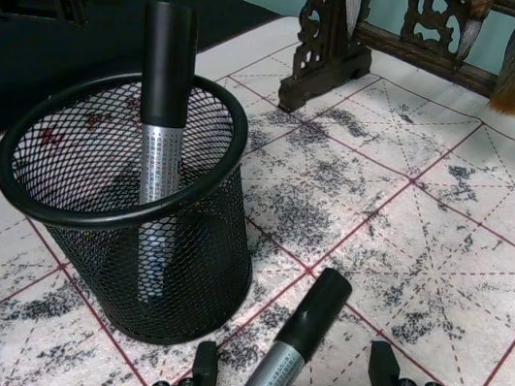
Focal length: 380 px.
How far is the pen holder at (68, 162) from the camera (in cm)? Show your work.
Real size ≈ 12.1 cm
Edge pixels: (119, 76), (126, 334)
Size in the image = √((126 - 119)² + (334 - 76)²) = 258 px
Depth = focal length · real size / size in the image = 380 · 12.1 / 258 = 17.8 cm
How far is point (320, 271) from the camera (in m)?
0.21
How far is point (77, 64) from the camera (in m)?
0.36
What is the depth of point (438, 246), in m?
0.23
